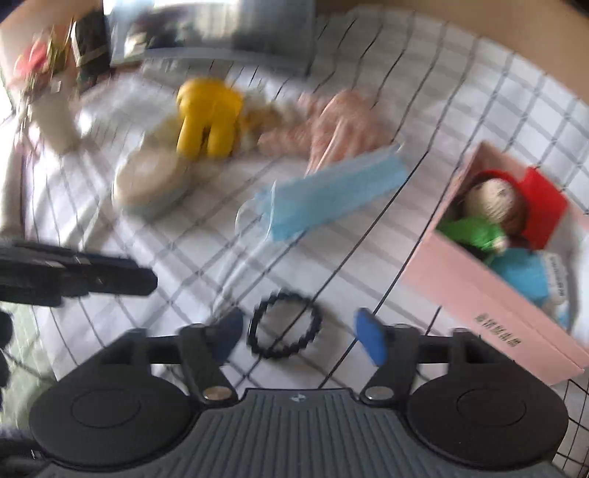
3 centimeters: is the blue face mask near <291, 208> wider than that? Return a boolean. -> true
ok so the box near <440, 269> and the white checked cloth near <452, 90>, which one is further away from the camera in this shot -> the white checked cloth
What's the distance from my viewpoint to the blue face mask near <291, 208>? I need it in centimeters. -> 24.8 centimeters
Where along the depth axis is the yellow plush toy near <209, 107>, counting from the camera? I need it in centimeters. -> 29.2 centimeters
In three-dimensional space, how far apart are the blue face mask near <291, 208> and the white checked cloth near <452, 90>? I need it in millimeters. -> 261 millimeters
